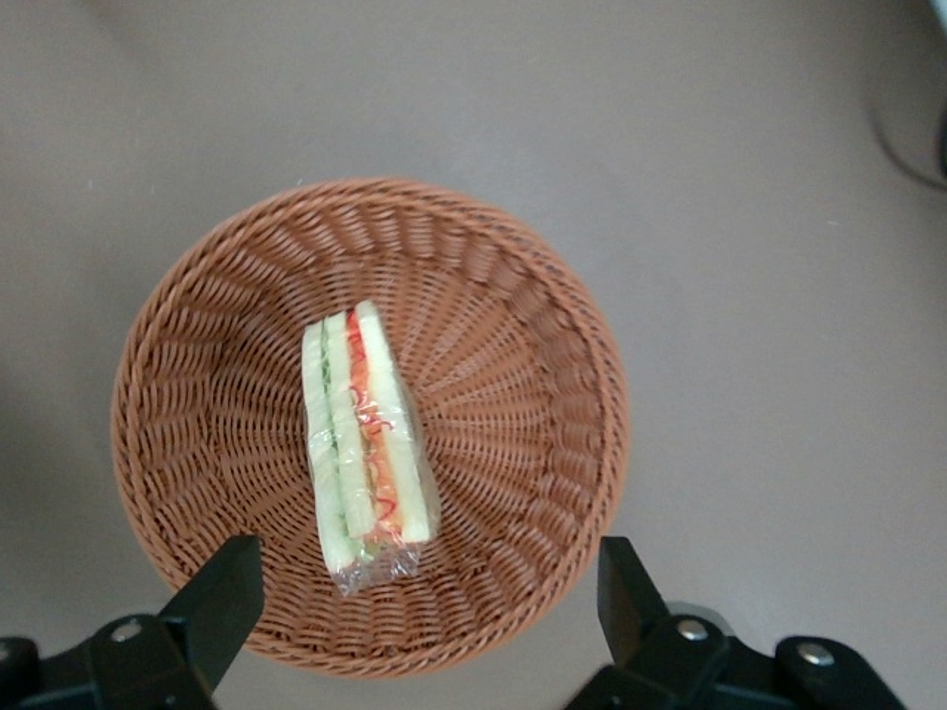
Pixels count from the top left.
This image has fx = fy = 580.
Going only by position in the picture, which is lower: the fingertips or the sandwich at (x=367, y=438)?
the fingertips
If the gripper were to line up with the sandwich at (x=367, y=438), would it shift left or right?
left
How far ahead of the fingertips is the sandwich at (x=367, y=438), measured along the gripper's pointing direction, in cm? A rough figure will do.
12
